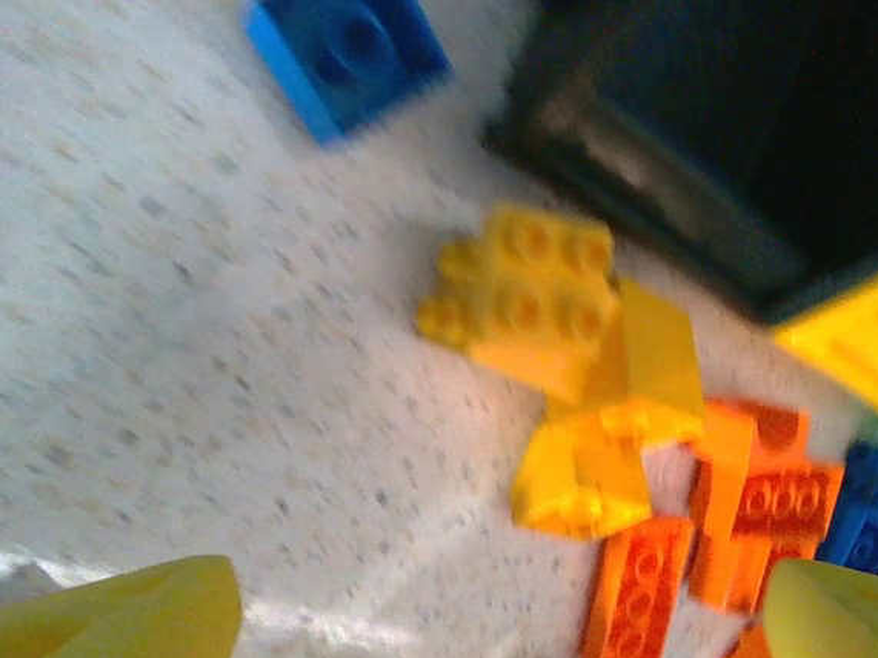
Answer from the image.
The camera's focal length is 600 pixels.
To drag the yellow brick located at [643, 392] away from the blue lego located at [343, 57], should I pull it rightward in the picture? yes
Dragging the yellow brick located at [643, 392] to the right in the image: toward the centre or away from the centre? away from the centre
